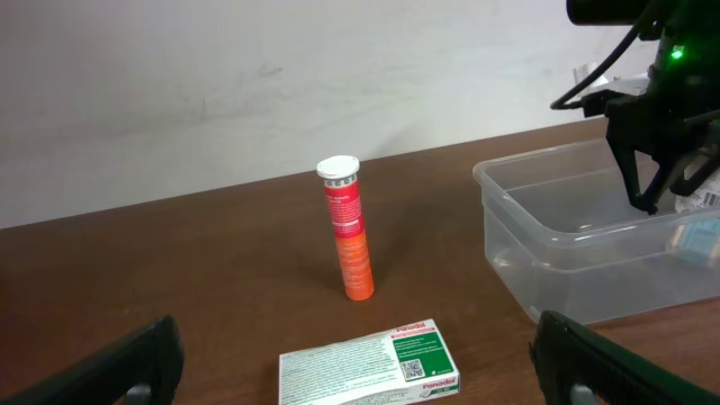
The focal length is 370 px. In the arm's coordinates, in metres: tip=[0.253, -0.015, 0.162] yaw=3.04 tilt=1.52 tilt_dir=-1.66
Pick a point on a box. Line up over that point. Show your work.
Box: pixel (588, 258)
Where the gripper would land: below the picture
Gap right in the picture: about 0.141 m
Gap up in the picture: about 0.128 m
Picture right, in the arm's axes = (cos(yaw), sin(yaw)) = (cos(3.04), sin(3.04)) = (-0.995, 0.101)
Picture up, in the arm's axes = (-sin(yaw), cos(yaw)) = (-0.101, -0.995)
Move = gap right * picture right + gap up * picture up = 0.141 * (-0.995, 0.101) + 0.128 * (-0.101, -0.995) = (-0.153, -0.113) m
Target = tip + move = (0.253, -0.015) + (-0.153, -0.113) = (0.100, -0.128) m
Length of the move = sqrt((-0.153)^2 + (-0.113)^2) = 0.190 m
Lined up to begin with (within 0.02 m)? 0.190 >= 0.02, so no
